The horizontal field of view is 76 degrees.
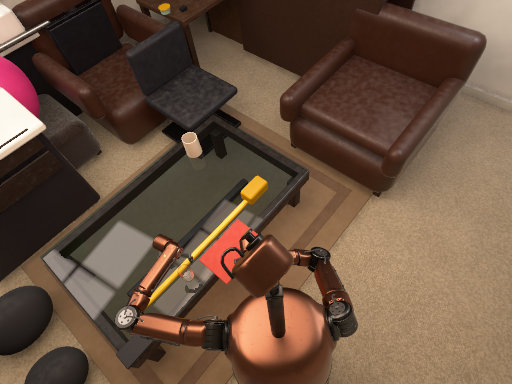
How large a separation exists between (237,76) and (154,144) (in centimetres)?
121.2

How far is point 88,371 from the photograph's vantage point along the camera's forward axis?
2.160 m

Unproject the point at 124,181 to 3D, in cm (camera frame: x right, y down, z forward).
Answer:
(-118.4, -9.5, 295.0)

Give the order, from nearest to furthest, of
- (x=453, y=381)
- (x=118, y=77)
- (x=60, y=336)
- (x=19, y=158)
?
1. (x=453, y=381)
2. (x=19, y=158)
3. (x=60, y=336)
4. (x=118, y=77)

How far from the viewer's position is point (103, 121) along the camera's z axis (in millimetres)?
3010

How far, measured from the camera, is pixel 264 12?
3223mm

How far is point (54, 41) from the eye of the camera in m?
2.822

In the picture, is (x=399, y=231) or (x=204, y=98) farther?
(x=204, y=98)

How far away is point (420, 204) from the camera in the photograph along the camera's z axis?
8.568 feet

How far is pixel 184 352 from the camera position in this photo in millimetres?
2143

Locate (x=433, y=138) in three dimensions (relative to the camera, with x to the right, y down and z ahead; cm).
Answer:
(159.8, -48.2, 295.0)

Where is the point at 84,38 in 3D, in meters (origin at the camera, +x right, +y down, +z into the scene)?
(-1.556, -1.393, 2.972)

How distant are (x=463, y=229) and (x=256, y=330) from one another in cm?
204.5

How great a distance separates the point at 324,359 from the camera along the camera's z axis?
1123mm

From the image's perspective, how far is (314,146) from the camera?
8.923 feet

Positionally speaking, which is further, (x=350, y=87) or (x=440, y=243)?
(x=350, y=87)

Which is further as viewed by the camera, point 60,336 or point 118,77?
point 118,77

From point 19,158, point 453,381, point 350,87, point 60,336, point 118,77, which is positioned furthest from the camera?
point 118,77

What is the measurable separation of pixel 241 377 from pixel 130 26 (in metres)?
3.195

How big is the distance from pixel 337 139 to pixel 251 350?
184.7cm

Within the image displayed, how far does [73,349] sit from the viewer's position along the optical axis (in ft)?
6.755

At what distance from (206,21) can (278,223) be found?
2.845 metres

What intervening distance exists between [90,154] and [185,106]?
1060 mm
